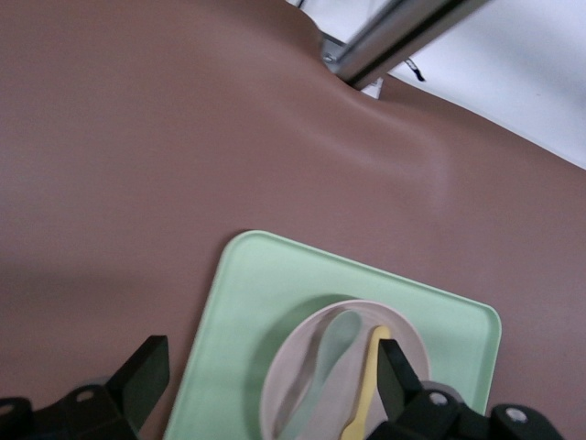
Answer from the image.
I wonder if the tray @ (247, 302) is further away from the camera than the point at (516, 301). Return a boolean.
false
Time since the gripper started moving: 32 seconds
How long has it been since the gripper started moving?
It has been 32 seconds since the gripper started moving.
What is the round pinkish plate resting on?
The plate is resting on the green tray.
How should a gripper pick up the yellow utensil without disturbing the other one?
Grasp its handle and lift gently
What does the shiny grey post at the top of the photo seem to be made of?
Metal, possibly aluminium
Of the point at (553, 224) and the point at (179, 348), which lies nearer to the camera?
the point at (179, 348)
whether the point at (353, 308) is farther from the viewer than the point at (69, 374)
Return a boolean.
true
